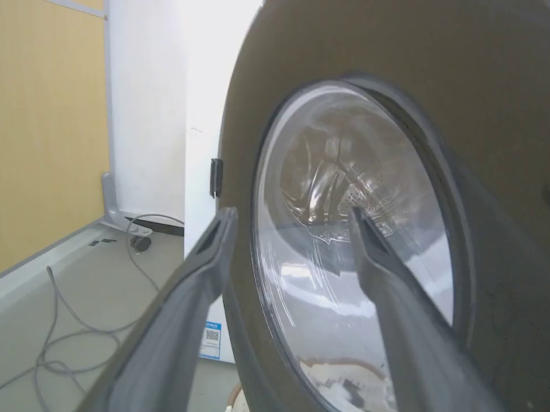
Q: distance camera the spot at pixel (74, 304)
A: Maybe 81.5 centimeters.
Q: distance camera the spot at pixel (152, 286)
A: Maybe 89.7 centimeters.
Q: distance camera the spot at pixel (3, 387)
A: Maybe 58.2 centimeters.
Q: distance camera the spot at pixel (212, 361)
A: Maybe 67.2 centimeters.
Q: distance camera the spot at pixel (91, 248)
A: Maybe 107.1 centimeters.
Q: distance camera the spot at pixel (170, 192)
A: Maybe 112.7 centimeters.
